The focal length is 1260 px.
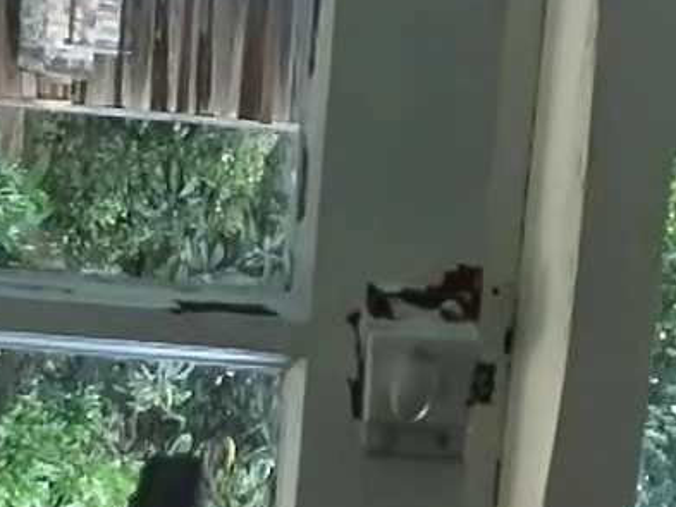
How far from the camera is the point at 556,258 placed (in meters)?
0.449

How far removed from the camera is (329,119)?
34.5cm

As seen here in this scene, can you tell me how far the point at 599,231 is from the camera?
1.476 ft

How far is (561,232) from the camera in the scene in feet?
1.470

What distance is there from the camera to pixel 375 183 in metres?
0.345

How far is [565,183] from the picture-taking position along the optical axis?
44.6 cm

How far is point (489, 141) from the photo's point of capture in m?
0.346
